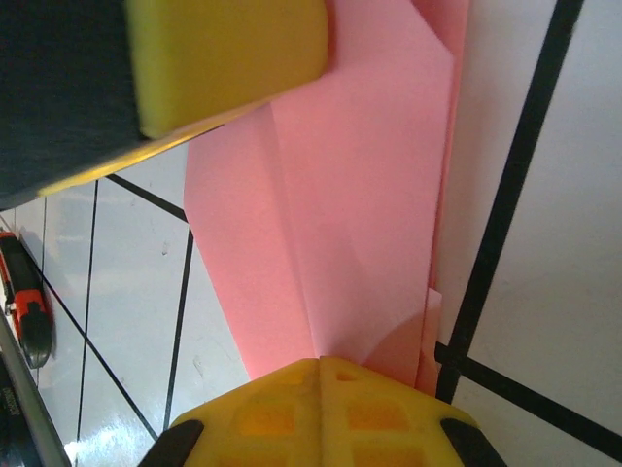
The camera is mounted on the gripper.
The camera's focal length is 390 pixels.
<question>Between the surface at (199, 267) and the surface at (413, 263), which is nearer the lens?</question>
<answer>The surface at (413, 263)</answer>
<question>How far does the surface at (187, 398) sit from the surface at (572, 86)?</question>
<answer>15.1 cm</answer>
<question>What distance is the long folded layers at (360, 223) from the camera at?</question>
<answer>8.7 cm</answer>
<question>In this picture, how far from the camera is the surface at (187, 398)?</question>
<answer>14.7 cm</answer>
<question>Quick one: depth of the surface at (572, 86)?</question>
<answer>6.1 cm</answer>
<question>How far does the surface at (413, 263) sit from the long folded layers at (360, 223)?</question>
<answer>1.5 cm</answer>
<question>What's the camera's distance to the surface at (395, 149)?</question>
<answer>8.0 cm</answer>
<question>More than 10 cm between the camera and the surface at (386, 405)?</question>
<answer>No</answer>
